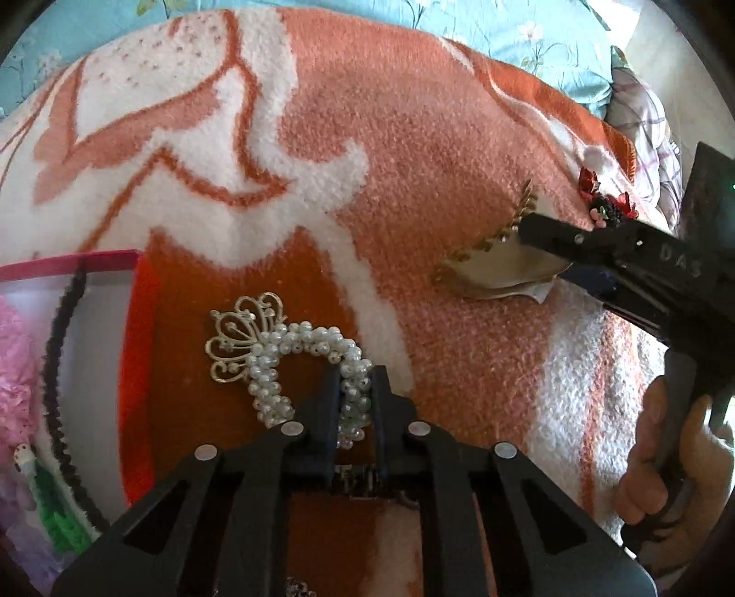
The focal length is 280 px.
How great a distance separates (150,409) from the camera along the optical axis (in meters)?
0.098

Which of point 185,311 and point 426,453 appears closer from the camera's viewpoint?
point 426,453

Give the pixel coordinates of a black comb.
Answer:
(58, 368)

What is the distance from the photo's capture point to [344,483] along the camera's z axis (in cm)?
10.2

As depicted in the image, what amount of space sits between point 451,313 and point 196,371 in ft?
0.425

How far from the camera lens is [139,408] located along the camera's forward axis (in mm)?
85

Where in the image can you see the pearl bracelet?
(276, 363)

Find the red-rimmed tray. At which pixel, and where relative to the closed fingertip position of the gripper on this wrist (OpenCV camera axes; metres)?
[133,294], offset (-0.086, -0.037, -0.043)

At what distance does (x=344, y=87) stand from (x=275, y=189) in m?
0.135

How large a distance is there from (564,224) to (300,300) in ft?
0.475

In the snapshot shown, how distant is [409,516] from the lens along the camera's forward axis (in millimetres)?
96

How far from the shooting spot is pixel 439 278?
0.150 metres

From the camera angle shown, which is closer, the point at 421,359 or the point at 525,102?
the point at 421,359

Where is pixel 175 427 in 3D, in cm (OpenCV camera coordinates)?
(-8.0, 5.7, 10.0)

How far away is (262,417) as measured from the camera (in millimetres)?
110

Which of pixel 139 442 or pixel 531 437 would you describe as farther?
pixel 531 437

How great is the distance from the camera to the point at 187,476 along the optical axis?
0.054 meters

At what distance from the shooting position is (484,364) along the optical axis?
5.06 inches

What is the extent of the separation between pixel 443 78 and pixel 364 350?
0.310 m

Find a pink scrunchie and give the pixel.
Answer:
(16,368)

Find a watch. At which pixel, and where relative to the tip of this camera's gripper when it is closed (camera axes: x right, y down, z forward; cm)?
(363, 480), offset (0.5, 4.2, -2.7)

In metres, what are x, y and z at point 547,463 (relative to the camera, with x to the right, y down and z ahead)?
(0.100, 0.084, 0.102)
